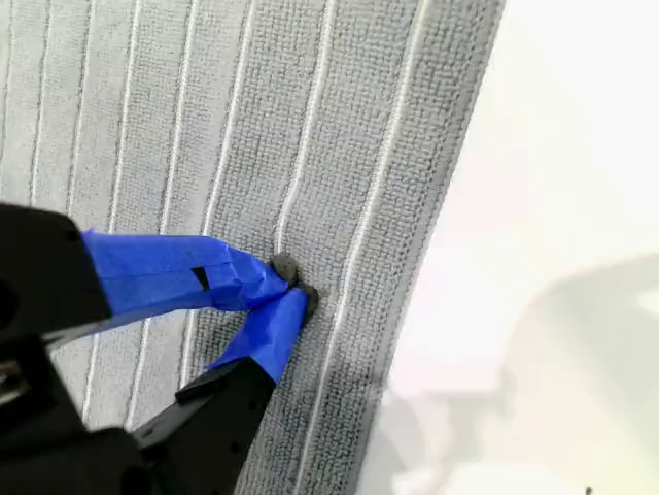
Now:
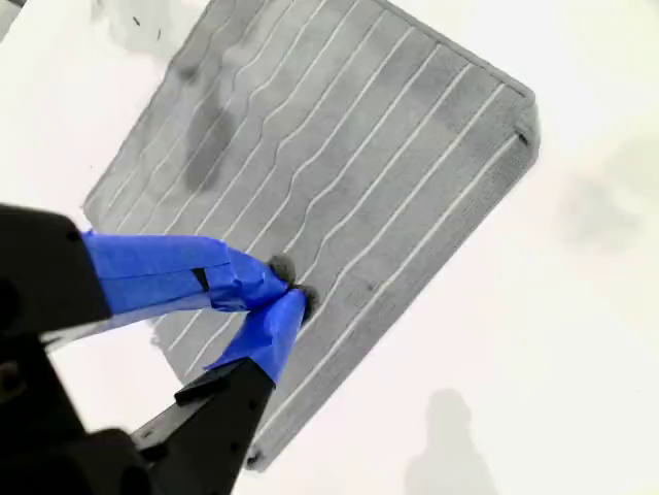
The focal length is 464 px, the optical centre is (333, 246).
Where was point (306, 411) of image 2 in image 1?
out of view
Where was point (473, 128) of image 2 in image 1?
out of view
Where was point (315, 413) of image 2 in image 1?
out of view
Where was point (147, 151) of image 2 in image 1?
out of view
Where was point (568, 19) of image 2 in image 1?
out of view
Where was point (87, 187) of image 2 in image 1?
out of view
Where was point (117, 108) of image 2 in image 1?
out of view
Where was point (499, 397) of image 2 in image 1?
out of view
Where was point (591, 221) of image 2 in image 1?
out of view
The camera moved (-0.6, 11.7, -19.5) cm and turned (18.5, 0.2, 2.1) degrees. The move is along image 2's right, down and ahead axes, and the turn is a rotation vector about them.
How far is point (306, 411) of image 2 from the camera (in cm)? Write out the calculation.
In image 1: out of view, so can't triangulate
Estimated depth ≈ 29.2 cm
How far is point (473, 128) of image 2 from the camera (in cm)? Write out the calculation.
In image 1: out of view, so can't triangulate
Estimated depth ≈ 27.1 cm
